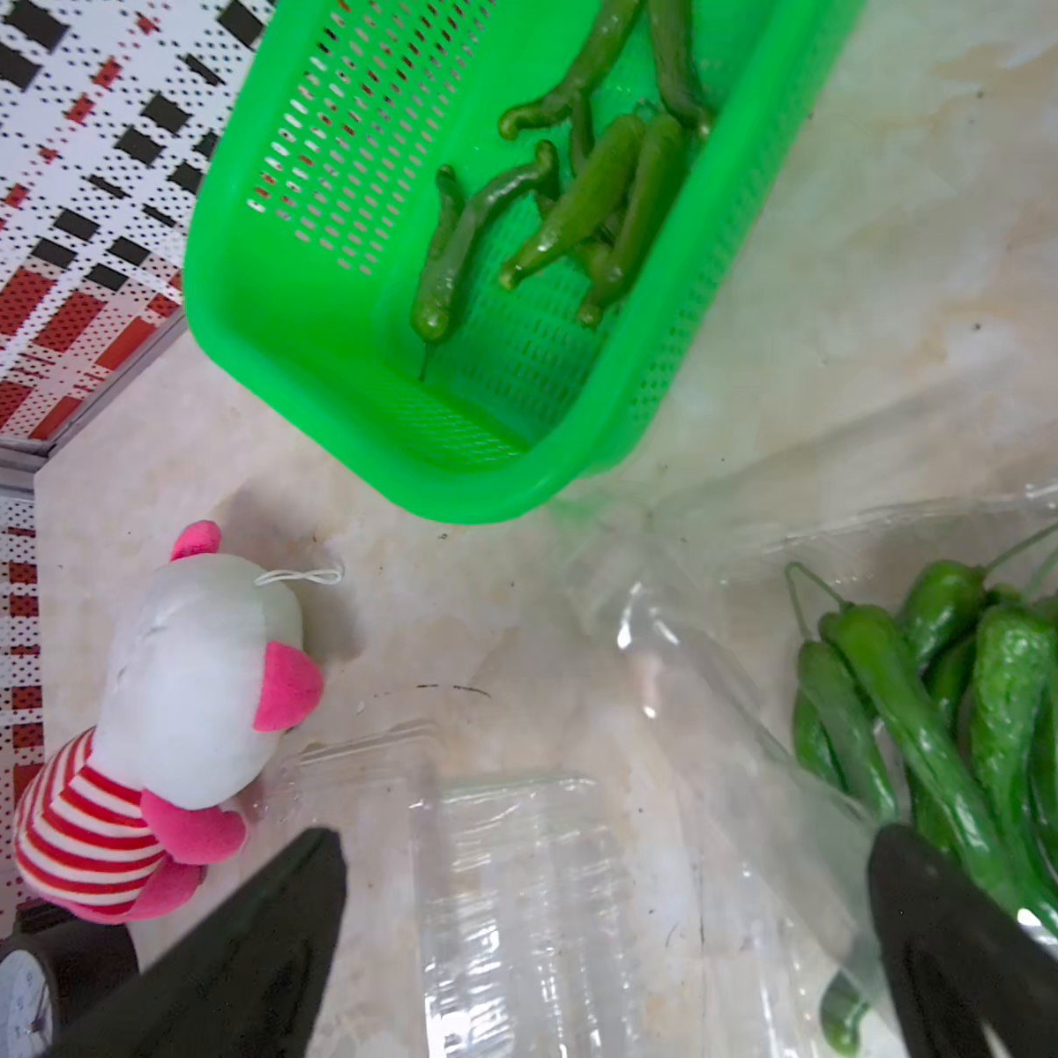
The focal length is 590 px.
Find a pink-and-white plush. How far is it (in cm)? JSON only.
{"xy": [123, 824], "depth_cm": 30.7}
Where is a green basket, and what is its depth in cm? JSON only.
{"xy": [382, 85], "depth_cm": 32.0}
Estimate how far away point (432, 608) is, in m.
0.311
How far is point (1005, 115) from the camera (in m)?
0.225
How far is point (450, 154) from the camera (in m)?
0.350
